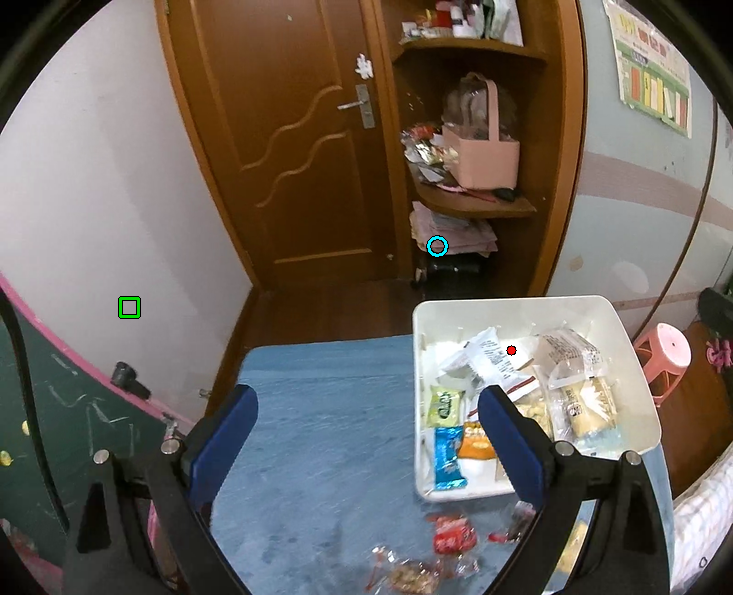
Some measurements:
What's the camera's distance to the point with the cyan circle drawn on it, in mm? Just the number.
923
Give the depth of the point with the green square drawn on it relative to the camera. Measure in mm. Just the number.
692
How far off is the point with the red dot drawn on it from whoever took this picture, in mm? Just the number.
386
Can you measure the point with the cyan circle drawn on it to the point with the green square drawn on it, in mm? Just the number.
1072
